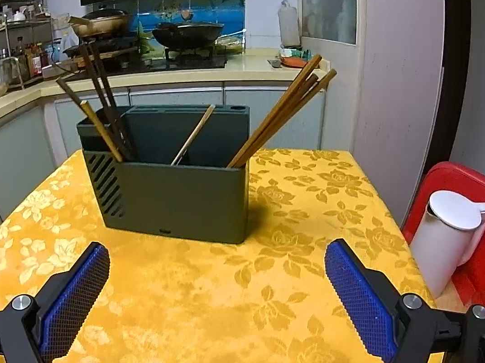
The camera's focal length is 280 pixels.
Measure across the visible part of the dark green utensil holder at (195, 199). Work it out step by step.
Actual size ≈ 17.4 cm
Edges: (161, 235), (163, 105)
Apparent size = √((163 − 161)² + (235 − 105)²) = 130 px
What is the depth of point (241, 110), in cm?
32.0
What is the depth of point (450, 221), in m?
0.38
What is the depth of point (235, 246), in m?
0.35
